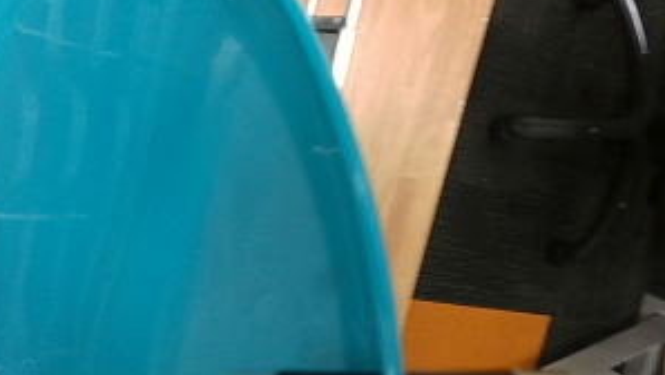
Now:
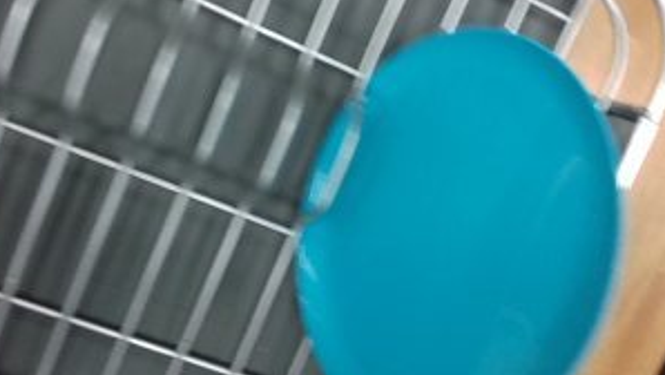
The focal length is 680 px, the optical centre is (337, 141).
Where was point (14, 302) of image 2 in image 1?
out of view
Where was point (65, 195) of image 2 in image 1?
out of view
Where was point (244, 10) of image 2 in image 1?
out of view
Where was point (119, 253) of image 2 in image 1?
out of view
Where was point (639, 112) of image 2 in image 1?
[339, 23]
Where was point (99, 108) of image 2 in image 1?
out of view
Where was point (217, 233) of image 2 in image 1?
out of view
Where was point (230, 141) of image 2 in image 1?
out of view
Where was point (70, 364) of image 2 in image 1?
out of view
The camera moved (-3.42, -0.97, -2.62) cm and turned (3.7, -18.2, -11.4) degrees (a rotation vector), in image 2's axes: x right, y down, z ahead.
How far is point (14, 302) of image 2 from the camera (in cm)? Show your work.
Same point in image 1: out of view, so can't triangulate
Depth by eye: about 34.6 cm
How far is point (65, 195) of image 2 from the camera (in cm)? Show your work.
Same point in image 1: out of view, so can't triangulate
Depth by eye: about 35.5 cm
